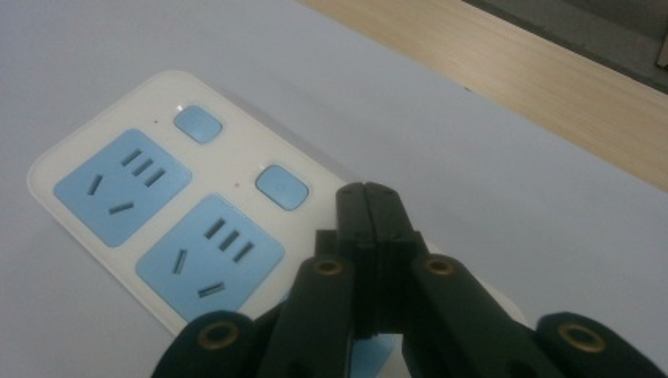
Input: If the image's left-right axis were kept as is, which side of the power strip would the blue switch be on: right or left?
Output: right
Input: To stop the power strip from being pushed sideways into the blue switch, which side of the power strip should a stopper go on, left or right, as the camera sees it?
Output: right
